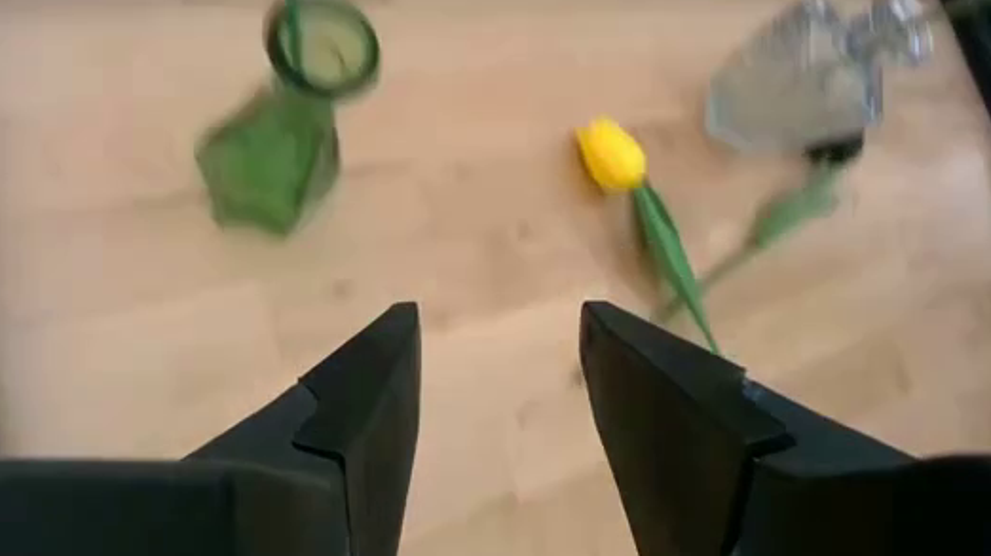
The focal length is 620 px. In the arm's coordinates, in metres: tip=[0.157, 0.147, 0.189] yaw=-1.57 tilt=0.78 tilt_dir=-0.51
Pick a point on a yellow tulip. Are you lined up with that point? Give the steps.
Yellow tulip: at (616, 162)
Going straight down, the gripper lands at: (275, 394)
Gap right in the image: about 0.180 m
Gap up in the image: about 0.136 m
Image right, in the arm's axes = (cos(yaw), sin(yaw)) = (cos(-1.57), sin(-1.57)) = (0.001, -1.000)
Image up, in the arm's axes = (-sin(yaw), cos(yaw)) = (1.000, 0.001)
Move = gap right * image right + gap up * image up = 0.180 * (0.001, -1.000) + 0.136 * (1.000, 0.001) = (0.136, -0.180) m
Target = tip + move = (0.157, 0.147) + (0.136, -0.180) = (0.293, -0.033) m
Length of the move = sqrt(0.136^2 + (-0.180)^2) = 0.226 m
Lined up (within 0.02 m)? 0.226 >= 0.02, so no
